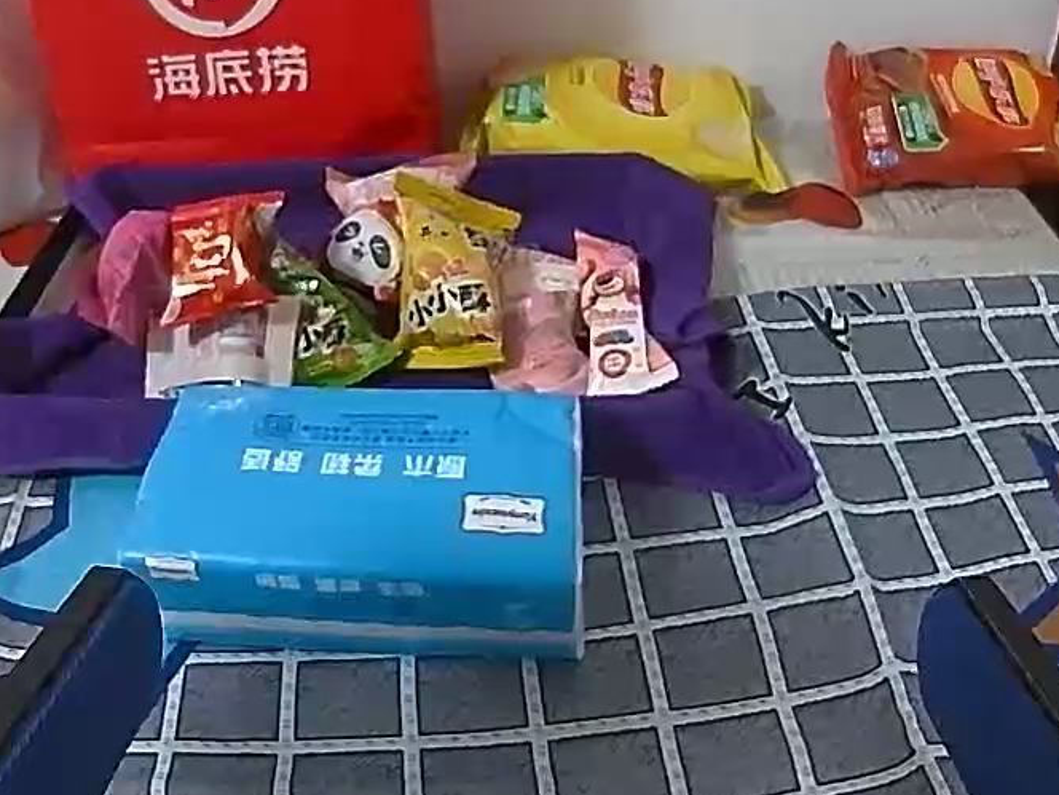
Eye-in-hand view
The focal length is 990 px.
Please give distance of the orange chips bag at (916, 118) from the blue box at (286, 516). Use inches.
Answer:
I get 18.4 inches.
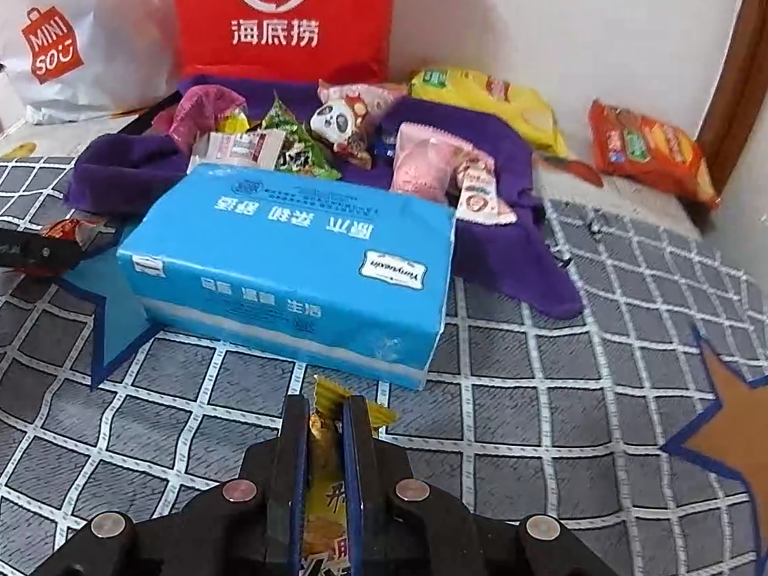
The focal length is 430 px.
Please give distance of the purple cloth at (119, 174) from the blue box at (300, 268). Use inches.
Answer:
I get 7.1 inches.
